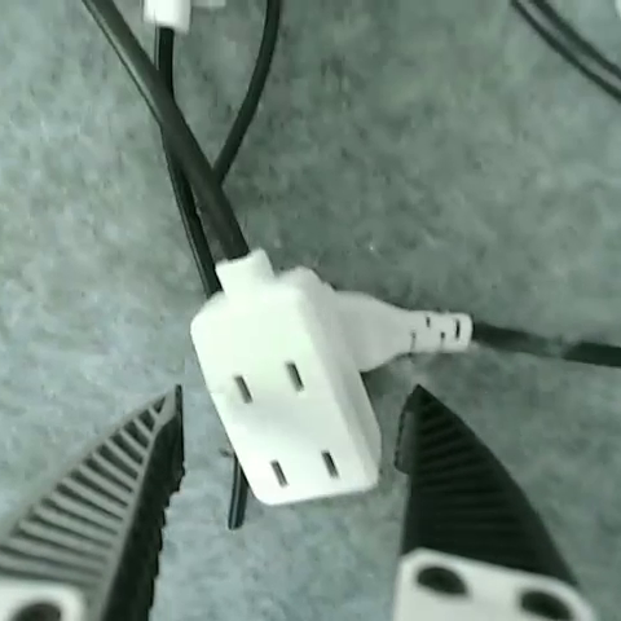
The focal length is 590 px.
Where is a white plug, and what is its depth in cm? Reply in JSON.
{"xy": [286, 343], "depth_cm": 11.2}
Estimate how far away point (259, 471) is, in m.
0.122
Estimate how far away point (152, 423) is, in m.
0.111
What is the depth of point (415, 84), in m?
0.133
